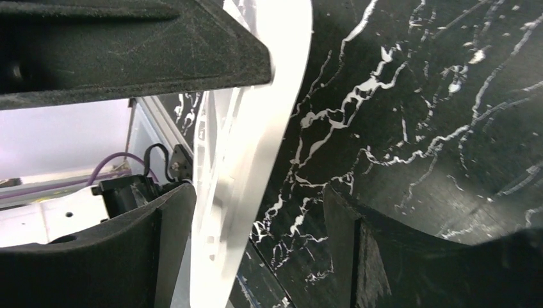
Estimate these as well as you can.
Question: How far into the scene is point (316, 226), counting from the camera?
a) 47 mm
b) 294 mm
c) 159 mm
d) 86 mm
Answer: b) 294 mm

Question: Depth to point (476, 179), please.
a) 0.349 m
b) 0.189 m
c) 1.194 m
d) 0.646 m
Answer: b) 0.189 m

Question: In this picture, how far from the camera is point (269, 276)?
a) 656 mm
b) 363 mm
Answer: b) 363 mm

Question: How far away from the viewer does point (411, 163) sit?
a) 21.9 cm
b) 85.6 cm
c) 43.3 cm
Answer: a) 21.9 cm

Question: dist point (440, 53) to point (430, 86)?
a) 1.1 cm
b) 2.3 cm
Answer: b) 2.3 cm

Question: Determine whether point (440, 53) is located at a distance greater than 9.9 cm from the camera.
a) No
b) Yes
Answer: b) Yes

